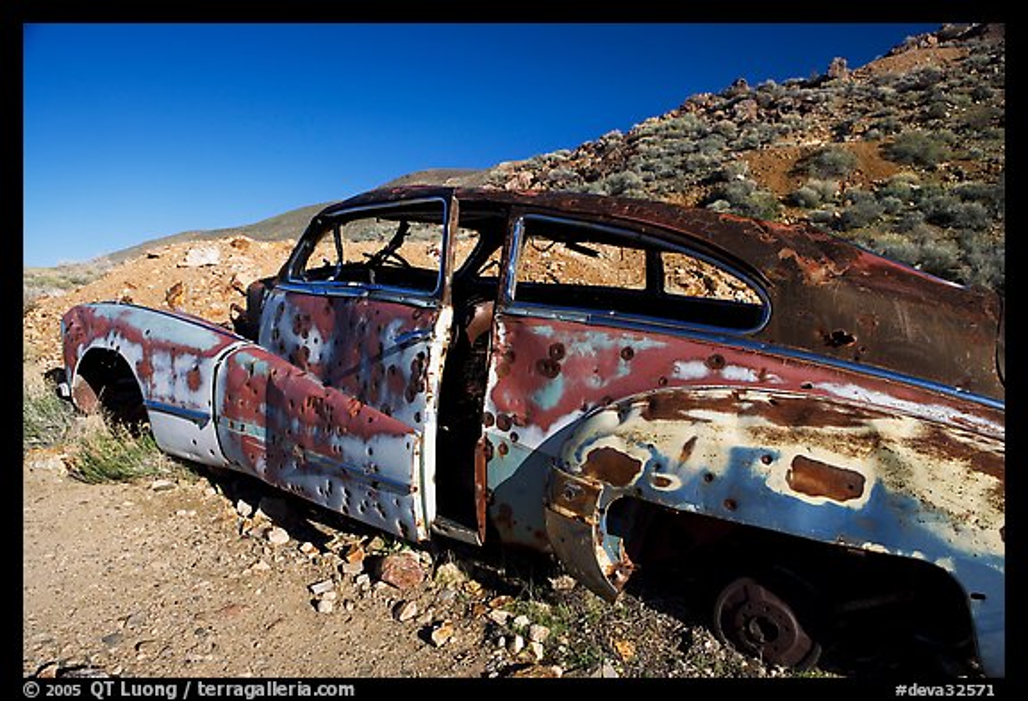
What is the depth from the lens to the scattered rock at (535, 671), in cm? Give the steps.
Edge pixels: (510, 671), (563, 671)
Real size parallel to the image plane ≈ 20.4 cm
Apparent size = 563 - 510 = 53 px
Focal length ≈ 660 px
Distance = focal length · real size / apparent size = 660 · 20.4 / 53 = 254.0 cm
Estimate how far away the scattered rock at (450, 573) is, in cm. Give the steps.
Edge pixels: (433, 579), (467, 578)
Real size parallel to the image plane ≈ 16.6 cm
Apparent size = √((467 - 433)² + (579 - 578)²) = 34 px
Distance = focal length · real size / apparent size = 660 · 16.6 / 34 = 322.2 cm
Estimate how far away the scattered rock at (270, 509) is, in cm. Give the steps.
Edge pixels: (257, 509), (288, 509)
Real size parallel to the image plane ≈ 18.8 cm
Apparent size = 288 - 257 = 31 px
Distance = focal length · real size / apparent size = 660 · 18.8 / 31 = 400.3 cm
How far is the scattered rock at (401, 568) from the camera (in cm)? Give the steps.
Edge pixels: (377, 571), (424, 571)
Real size parallel to the image plane ≈ 23.3 cm
Apparent size = 424 - 377 = 47 px
Distance = focal length · real size / apparent size = 660 · 23.3 / 47 = 327.2 cm
